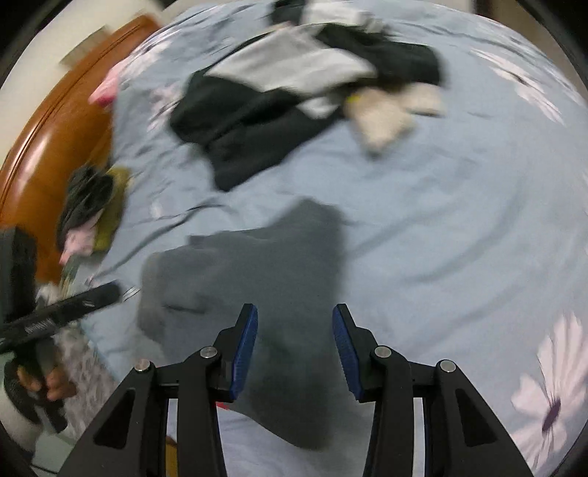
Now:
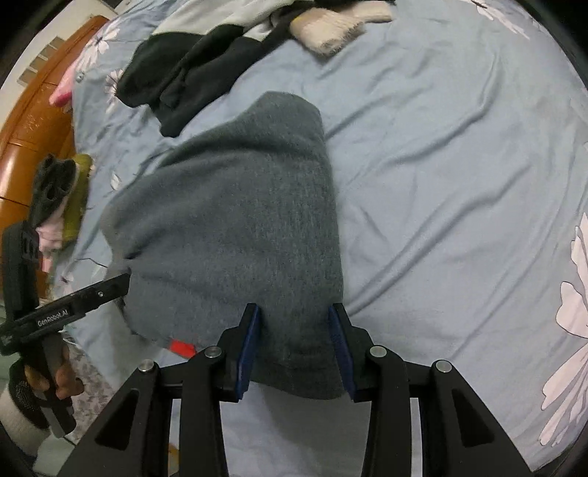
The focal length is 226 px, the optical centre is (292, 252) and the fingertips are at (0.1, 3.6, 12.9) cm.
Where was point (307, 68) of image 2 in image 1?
[356, 161]
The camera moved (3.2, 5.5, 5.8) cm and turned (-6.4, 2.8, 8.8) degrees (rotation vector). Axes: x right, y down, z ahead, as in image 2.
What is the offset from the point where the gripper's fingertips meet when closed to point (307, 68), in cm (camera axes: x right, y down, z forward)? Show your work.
Match in image 1: (356, 161)
Lens distortion: too large to triangulate
Depth by eye ≈ 18.9 cm
Right of the camera ≈ 1.7 cm
Down from the camera ≈ -20.5 cm
From the fingertips = (right, down, depth) - fingertips = (1.7, -20.5, 18.9) - (0.1, 3.6, 12.9) = (1.6, -24.1, 6.0) cm
Would closing now pinch that exact spot? no
